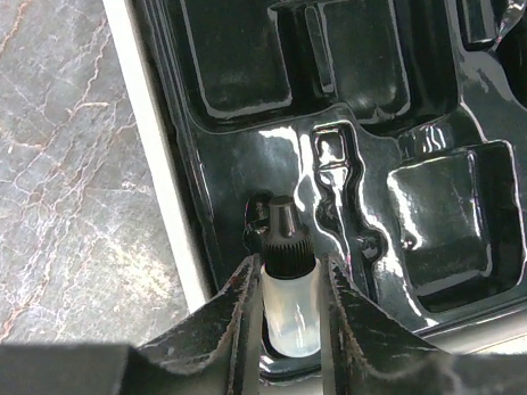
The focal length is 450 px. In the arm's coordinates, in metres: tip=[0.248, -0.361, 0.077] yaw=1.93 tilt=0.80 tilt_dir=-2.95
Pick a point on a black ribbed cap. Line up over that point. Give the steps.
Black ribbed cap: at (289, 256)
Spot straight below the gripper: (292, 265)
Gap right in the image ≈ -0.003 m
Gap up in the image ≈ 0.006 m
Image right, in the arm's axes = (cos(yaw), sin(yaw)) = (cos(1.93), sin(1.93)) = (-0.352, 0.936)
Image up, in the arm's axes = (-sin(yaw), cos(yaw)) = (-0.936, -0.352)
Move = gap right × image right + gap up × image up = -0.003 × (-0.352, 0.936) + 0.006 × (-0.936, -0.352) = (-0.005, -0.005) m
Target = tip + move = (0.248, -0.361) + (-0.005, -0.005) = (0.243, -0.366) m
Distance to move = √((-0.005)² + (-0.005)²) = 0.007 m
Lined up before moving (within 0.02 m)? 0.007 < 0.02, so yes
